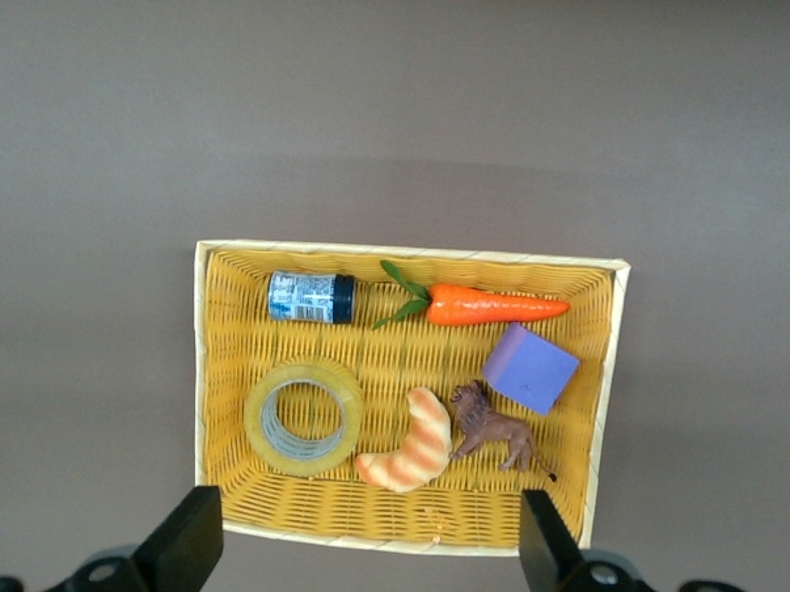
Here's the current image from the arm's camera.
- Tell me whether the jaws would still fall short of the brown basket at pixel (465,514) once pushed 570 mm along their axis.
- No
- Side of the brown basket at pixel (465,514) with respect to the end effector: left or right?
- To center on the brown basket at pixel (465,514), the arm must translate right.
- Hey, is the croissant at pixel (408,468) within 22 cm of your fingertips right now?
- No
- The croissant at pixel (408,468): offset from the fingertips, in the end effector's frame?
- Using the gripper's own axes, the move from the fingertips to the croissant at pixel (408,468) is 13 mm right, 132 mm down and 333 mm forward.
